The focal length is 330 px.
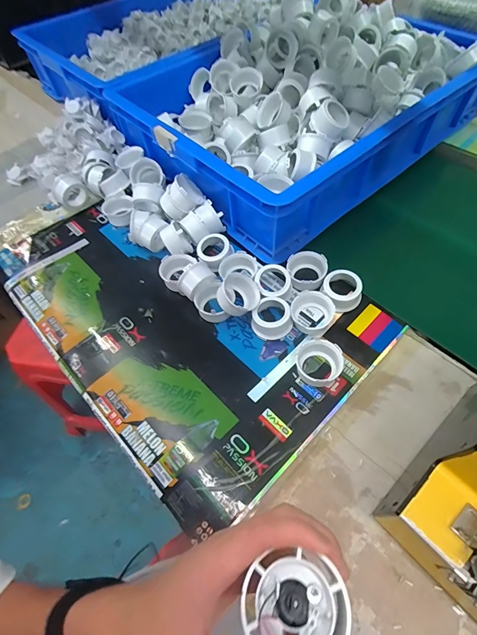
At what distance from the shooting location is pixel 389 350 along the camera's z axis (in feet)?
1.340

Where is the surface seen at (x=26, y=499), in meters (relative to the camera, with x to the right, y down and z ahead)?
(-0.638, 0.547, 0.998)

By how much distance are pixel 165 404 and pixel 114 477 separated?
2.591ft

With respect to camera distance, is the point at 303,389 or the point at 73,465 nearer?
the point at 303,389

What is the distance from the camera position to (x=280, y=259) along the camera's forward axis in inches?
19.07

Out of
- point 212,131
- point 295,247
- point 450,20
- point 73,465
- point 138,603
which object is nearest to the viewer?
point 138,603

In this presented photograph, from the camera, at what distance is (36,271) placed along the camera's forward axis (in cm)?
50.5

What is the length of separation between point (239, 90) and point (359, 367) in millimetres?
498

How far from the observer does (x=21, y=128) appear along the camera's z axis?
2.514ft

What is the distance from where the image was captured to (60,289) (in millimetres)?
482

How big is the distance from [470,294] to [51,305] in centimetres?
76.8

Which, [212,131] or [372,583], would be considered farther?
[212,131]

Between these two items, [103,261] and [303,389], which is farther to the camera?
[103,261]

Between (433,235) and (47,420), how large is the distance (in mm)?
1209

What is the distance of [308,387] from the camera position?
39.6 cm

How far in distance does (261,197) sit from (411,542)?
390 mm

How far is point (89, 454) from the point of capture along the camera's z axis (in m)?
1.044

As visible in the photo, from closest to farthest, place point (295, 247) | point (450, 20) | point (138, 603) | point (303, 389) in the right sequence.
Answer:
1. point (138, 603)
2. point (303, 389)
3. point (295, 247)
4. point (450, 20)

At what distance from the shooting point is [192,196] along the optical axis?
48.9 centimetres

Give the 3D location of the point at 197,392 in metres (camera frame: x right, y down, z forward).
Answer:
(-0.049, 0.089, 0.395)

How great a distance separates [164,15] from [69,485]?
1.316 metres

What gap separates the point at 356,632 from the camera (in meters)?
0.277

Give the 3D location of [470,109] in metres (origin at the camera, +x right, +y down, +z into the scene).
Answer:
(0.449, -0.403, 0.641)
